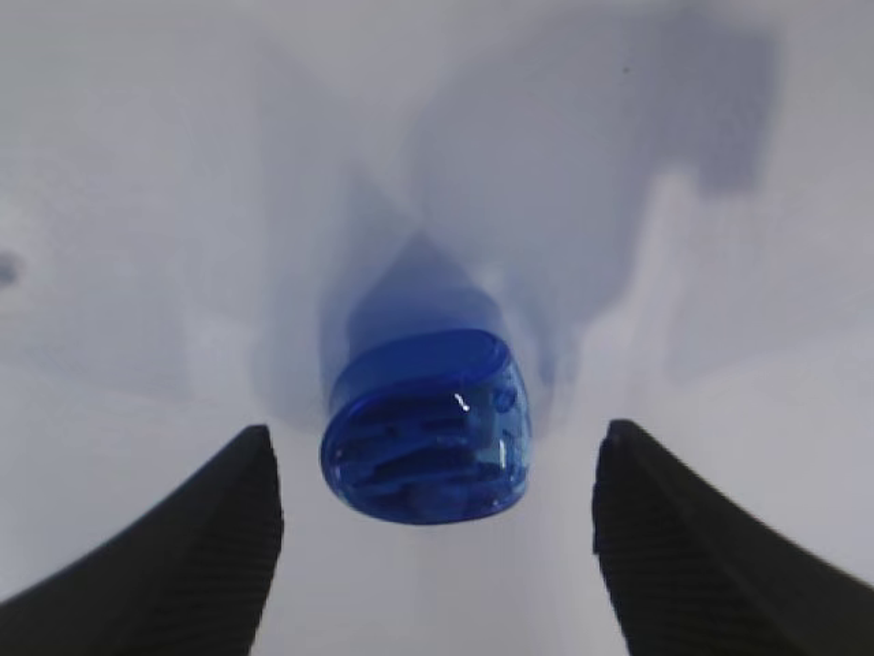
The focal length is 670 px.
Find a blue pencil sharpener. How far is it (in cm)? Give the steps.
Pixel: (426, 444)
Edges: (322, 441), (527, 417)
Span in the image = √((527 − 322)² + (441 − 417)²) = 206 px
Actual span ≈ 4.0 cm
Distance = focal length × actual span / span in the image = 670 × 4.0 / 206 = 13.0 cm
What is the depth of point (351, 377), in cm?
13.3
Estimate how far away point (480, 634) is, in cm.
18.0
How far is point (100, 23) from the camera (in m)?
0.11
